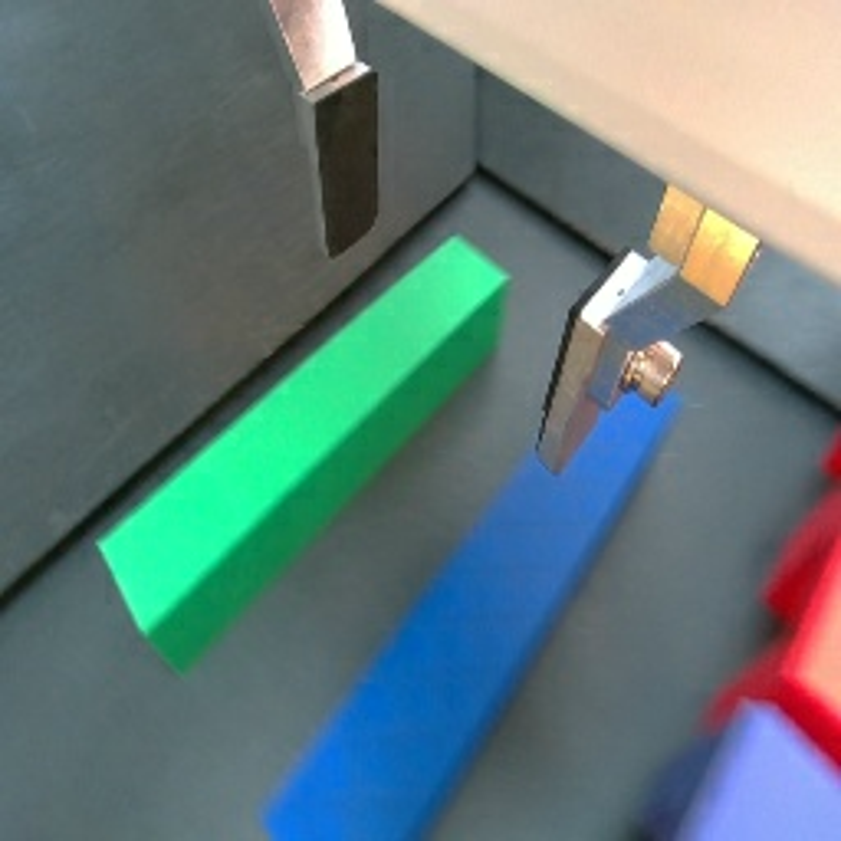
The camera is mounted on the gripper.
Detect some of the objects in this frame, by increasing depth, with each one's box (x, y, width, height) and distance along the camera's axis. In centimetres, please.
blue rectangular block: [647, 703, 194, 138]; 12.8 cm
red block: [706, 539, 135, 226]; 14.1 cm
blue rectangular block: [266, 398, 411, 443]; 16.2 cm
green rectangular block: [99, 237, 407, 433]; 19.0 cm
red block: [762, 489, 79, 135]; 20.0 cm
red block: [825, 434, 16, 46]; 24.7 cm

